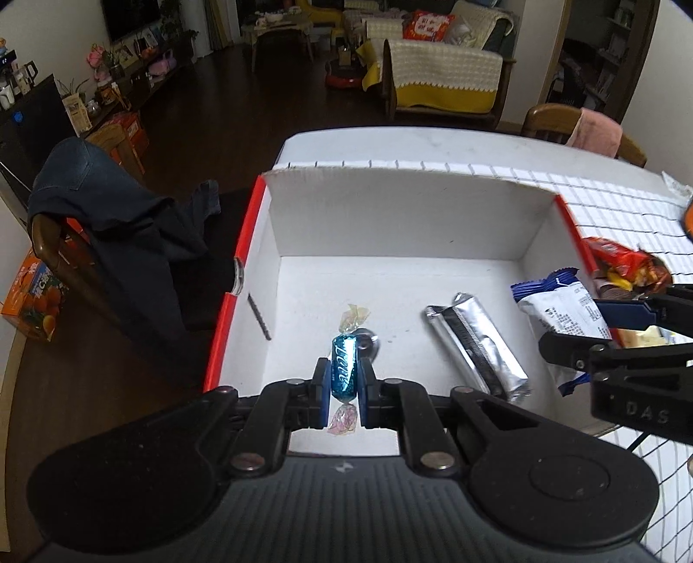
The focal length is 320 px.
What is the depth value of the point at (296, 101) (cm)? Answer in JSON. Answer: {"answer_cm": 209.4}
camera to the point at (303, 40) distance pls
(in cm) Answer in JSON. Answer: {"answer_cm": 256.2}
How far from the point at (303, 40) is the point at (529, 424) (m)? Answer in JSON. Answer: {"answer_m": 3.593}
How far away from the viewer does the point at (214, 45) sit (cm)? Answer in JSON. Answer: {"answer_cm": 322.0}
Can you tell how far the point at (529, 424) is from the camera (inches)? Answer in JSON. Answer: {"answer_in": 2.7}
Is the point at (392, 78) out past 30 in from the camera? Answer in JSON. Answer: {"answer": true}
